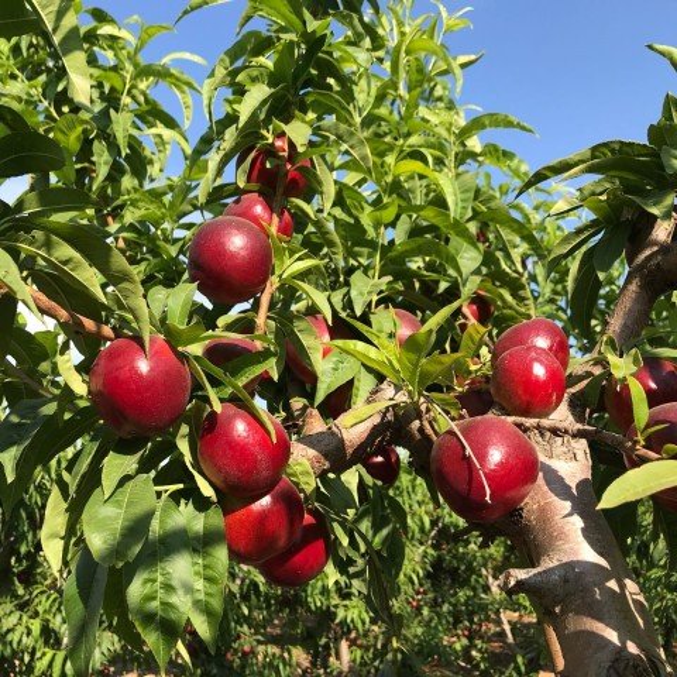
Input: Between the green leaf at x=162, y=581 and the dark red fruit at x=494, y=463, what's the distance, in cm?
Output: Close to 22.9 centimeters.
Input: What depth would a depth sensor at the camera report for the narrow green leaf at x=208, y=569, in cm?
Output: The narrow green leaf at x=208, y=569 sits about 73.7 centimeters away.
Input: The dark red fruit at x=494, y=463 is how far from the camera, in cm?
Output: The depth is 76.0 centimeters.
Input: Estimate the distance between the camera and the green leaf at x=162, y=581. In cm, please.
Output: 71.9 centimeters.
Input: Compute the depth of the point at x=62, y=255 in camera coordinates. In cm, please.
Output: Roughly 69.8 centimeters from the viewpoint.
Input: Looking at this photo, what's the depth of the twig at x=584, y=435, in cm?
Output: Approximately 76.1 centimeters.
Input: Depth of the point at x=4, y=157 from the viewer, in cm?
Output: Roughly 72.9 centimeters.
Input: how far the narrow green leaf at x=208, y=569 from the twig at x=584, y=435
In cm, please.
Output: Close to 26.3 centimeters.
